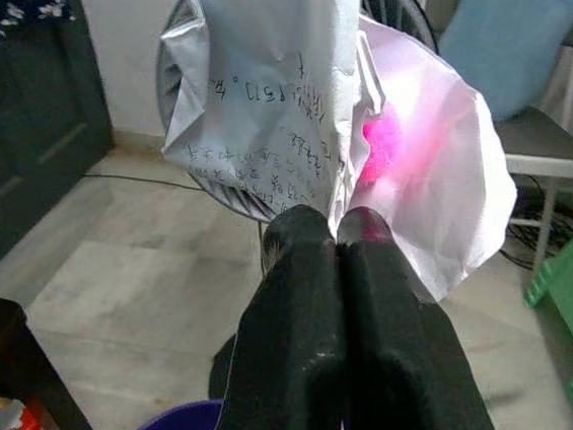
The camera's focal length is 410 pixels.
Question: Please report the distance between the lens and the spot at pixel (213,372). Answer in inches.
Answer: 34.3 in.

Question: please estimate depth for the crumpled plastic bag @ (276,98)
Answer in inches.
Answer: 5.0 in.

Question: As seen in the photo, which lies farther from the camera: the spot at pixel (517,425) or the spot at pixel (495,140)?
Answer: The spot at pixel (517,425).

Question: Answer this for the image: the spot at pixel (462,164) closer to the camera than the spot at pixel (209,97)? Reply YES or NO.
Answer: YES.

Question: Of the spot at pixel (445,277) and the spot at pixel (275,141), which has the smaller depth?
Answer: The spot at pixel (445,277).

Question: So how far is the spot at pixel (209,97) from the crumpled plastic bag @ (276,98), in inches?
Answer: 1.1 in.

